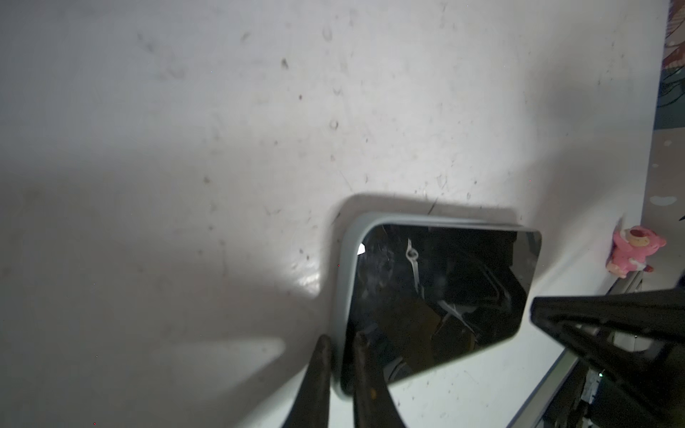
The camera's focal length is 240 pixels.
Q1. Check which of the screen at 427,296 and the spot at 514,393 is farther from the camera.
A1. I think the spot at 514,393.

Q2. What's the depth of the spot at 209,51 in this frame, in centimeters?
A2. The depth is 6.5 cm.

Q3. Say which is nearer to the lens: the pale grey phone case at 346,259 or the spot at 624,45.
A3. That's the pale grey phone case at 346,259.

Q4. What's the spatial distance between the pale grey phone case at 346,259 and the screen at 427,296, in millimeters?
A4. Around 46 mm.

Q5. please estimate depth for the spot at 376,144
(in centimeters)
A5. 9.6 cm or so.

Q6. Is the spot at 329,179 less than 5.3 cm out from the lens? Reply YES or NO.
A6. NO

